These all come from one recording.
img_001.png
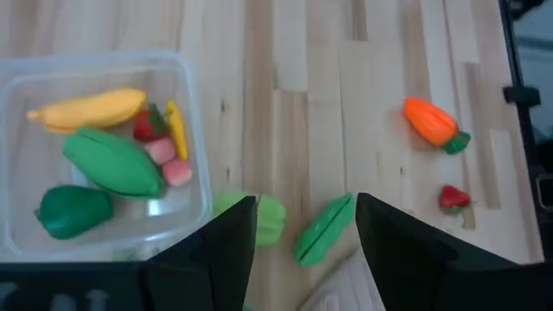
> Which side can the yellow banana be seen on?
Left.
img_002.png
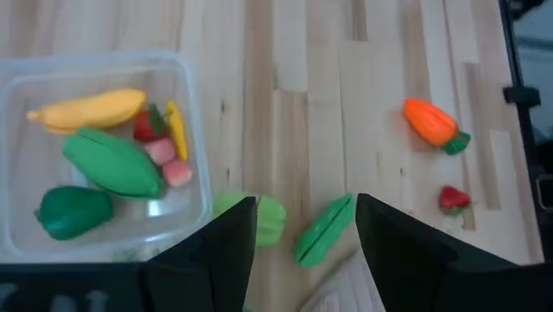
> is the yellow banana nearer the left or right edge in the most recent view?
Left.
